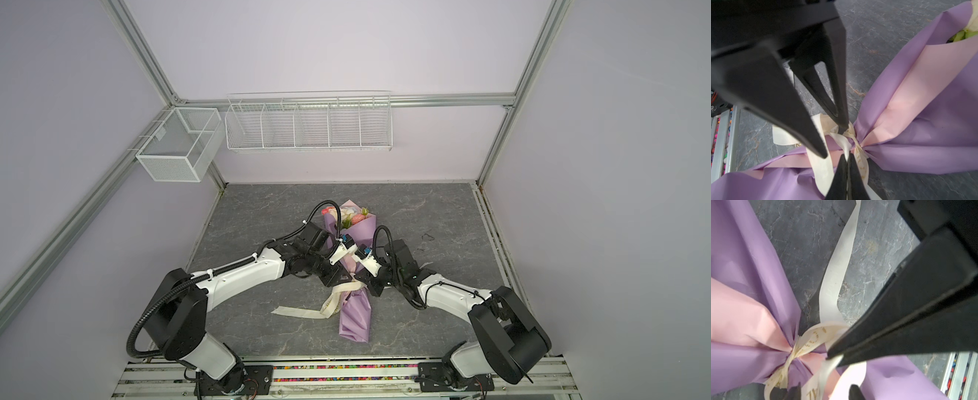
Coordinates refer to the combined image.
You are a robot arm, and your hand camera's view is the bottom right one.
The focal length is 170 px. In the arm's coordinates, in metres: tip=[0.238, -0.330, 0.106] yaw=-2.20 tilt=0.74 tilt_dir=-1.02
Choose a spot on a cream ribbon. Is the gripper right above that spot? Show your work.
Cream ribbon: at (837, 277)
Where the gripper would land: (817, 395)
Offset right in the image ~ 0.054 m
Offset up in the image ~ 0.100 m
Image right, in the arm's axes = (cos(yaw), sin(yaw)) = (cos(-2.20), sin(-2.20)) = (-0.589, -0.808)
Image up, in the arm's axes = (-sin(yaw), cos(yaw)) = (0.808, -0.589)
Move = offset right * image right + offset up * image up = 0.054 * (-0.589, -0.808) + 0.100 * (0.808, -0.589) = (0.049, -0.103) m
Target = tip + move = (0.238, -0.330) + (0.049, -0.103) = (0.287, -0.433) m
Distance to move = sqrt(0.049**2 + (-0.103)**2) = 0.114 m
Lined up (within 0.02 m)? 0.114 >= 0.02, so no
